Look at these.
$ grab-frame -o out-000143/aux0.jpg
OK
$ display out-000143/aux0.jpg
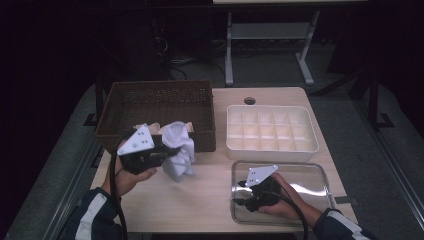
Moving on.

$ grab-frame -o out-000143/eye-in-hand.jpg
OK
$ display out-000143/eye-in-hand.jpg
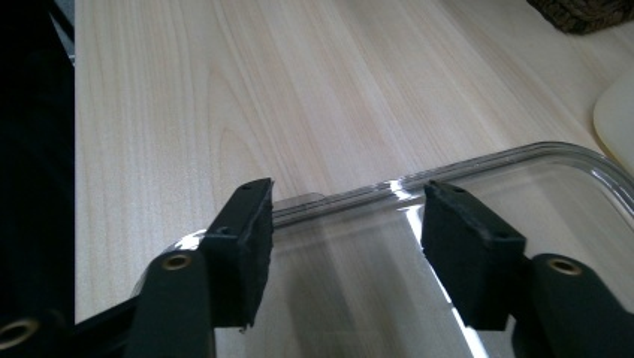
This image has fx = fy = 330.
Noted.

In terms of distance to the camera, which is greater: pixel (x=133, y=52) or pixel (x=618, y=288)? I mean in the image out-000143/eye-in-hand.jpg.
pixel (x=133, y=52)
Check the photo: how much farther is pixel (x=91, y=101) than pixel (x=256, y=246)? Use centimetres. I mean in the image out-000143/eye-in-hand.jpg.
8.9 centimetres
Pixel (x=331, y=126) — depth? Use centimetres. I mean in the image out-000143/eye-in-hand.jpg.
15.5 centimetres
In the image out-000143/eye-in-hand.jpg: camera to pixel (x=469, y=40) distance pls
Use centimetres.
18.2 centimetres
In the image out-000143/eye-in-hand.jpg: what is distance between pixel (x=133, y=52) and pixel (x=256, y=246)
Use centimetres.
16.3 centimetres
